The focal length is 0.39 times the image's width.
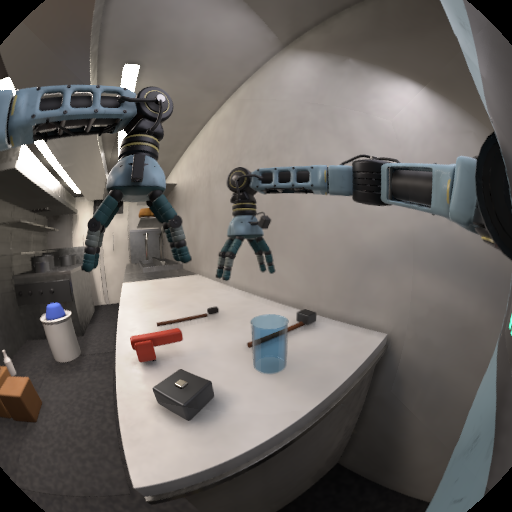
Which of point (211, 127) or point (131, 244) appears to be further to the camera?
point (131, 244)

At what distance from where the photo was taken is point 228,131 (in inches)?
50.13

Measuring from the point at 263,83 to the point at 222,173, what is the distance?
71.3cm

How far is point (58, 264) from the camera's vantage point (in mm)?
2538

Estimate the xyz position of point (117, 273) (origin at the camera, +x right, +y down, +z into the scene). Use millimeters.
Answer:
(-2990, 378, 3588)

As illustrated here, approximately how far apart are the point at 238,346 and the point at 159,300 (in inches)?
26.96

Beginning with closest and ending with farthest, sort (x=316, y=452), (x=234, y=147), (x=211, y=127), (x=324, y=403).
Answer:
1. (x=324, y=403)
2. (x=316, y=452)
3. (x=234, y=147)
4. (x=211, y=127)

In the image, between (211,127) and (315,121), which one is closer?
(315,121)

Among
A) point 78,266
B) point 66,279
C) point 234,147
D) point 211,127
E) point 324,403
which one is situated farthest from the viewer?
point 78,266

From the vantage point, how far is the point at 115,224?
11.531 feet

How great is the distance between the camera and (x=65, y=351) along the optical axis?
129.0 cm

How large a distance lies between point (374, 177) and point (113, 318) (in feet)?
12.691

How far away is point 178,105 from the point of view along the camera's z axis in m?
1.247

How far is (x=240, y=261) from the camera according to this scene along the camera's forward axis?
4.088 ft

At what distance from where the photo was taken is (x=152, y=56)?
2.136 feet

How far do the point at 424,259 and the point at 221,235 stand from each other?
49.44 inches

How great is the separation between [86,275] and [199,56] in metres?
3.774

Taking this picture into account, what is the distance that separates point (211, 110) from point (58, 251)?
3825mm

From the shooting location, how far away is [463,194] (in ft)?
0.442

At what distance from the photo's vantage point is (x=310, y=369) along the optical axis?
1.396ft

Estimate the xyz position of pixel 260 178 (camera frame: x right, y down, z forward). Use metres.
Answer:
(0.010, -0.173, 0.425)

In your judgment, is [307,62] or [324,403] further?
[307,62]

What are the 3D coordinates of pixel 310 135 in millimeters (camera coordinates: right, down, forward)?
(232, -512, 722)
